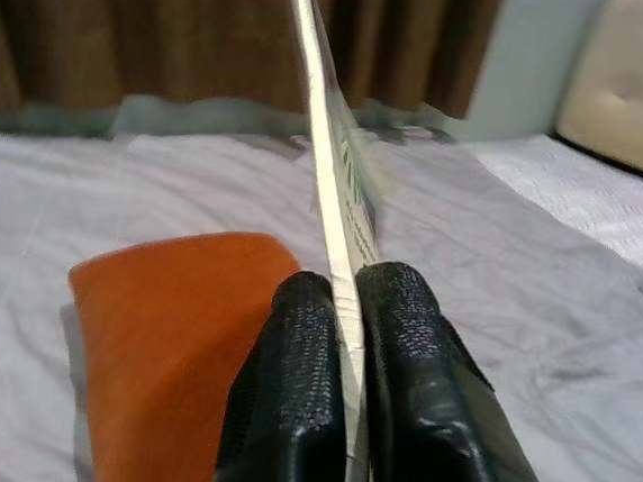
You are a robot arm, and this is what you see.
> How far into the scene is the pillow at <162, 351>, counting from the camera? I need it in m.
~0.327 m
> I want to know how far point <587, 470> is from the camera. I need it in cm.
~34.7 cm
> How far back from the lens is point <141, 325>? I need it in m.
~0.358 m
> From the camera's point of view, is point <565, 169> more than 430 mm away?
yes
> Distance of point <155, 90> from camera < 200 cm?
yes
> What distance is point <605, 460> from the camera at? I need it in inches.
~14.1 in
